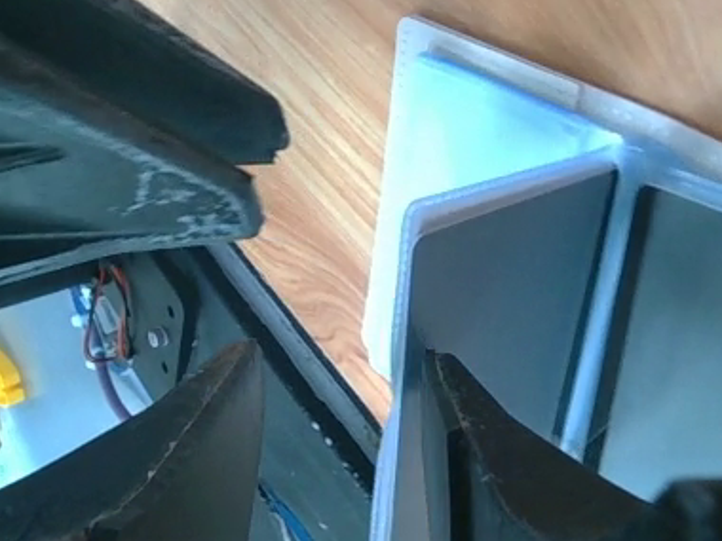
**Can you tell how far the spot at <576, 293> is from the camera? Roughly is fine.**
Looks like 17 centimetres.

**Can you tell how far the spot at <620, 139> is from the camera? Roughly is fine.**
Looks like 16 centimetres.

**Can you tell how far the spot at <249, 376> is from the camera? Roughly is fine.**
Looks like 13 centimetres.

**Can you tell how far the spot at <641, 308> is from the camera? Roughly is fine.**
Looks like 17 centimetres.

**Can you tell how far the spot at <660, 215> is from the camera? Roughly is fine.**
Looks like 16 centimetres.

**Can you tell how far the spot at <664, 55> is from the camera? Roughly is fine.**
Looks like 16 centimetres.

